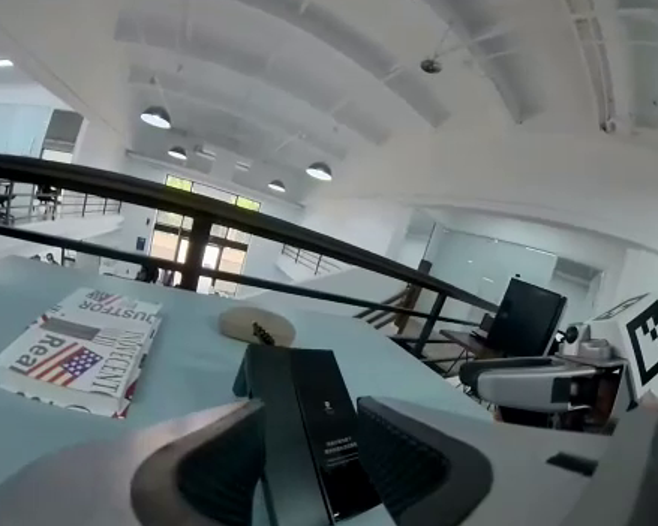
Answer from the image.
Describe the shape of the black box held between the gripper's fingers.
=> It is a long rectangular box.
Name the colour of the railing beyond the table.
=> Black.
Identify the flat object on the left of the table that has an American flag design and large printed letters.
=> It looks like a book or magazine with a printed cover.
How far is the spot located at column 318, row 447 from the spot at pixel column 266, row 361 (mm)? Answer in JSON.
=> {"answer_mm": 103}
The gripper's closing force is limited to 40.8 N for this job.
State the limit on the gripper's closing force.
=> 40.8 N
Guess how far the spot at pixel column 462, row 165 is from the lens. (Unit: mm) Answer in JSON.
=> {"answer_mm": 3245}
